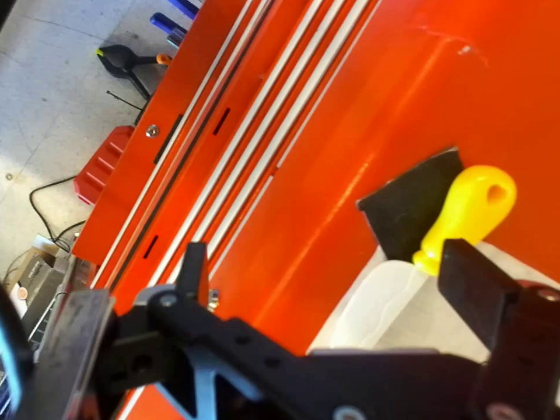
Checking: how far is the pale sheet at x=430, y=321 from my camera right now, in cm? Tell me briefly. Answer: The pale sheet at x=430, y=321 sits 22.8cm from the camera.
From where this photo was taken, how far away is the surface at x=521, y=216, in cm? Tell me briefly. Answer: Seen from the camera, the surface at x=521, y=216 lies at a depth of 22.4cm.
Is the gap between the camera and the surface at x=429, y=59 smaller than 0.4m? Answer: yes
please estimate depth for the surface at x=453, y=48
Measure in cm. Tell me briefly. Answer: The distance between the lens and the surface at x=453, y=48 is 18.7cm.
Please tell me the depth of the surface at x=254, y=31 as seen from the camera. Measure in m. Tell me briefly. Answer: The surface at x=254, y=31 is at a depth of 0.518m.
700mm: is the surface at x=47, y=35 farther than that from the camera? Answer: yes
